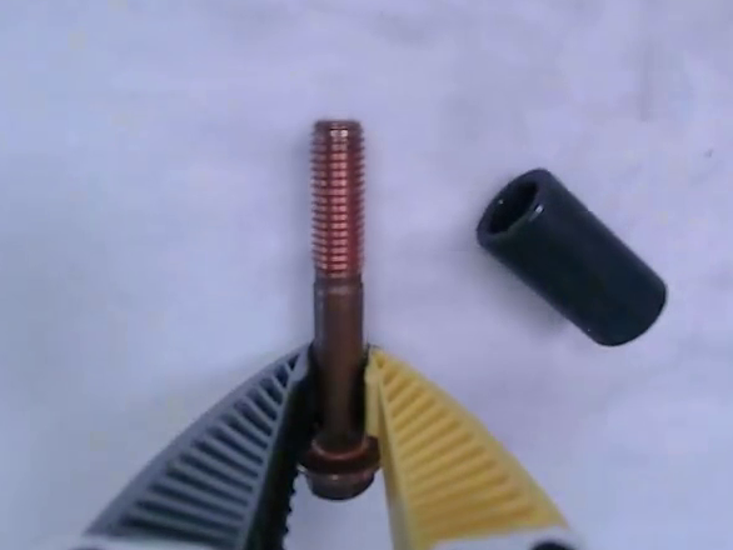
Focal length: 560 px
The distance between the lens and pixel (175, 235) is 11.6 centimeters.
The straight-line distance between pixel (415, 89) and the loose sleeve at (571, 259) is 4.4 centimeters.
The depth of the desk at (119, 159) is 11.0 centimeters.
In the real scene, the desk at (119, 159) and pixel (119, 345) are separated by 4.2 centimeters, point to point.
